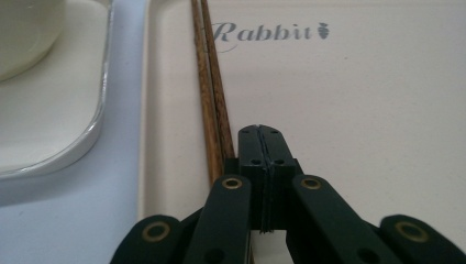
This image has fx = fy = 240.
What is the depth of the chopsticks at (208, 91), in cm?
13.1
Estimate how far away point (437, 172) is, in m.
0.123
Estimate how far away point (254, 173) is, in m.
0.076
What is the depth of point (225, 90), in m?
0.138
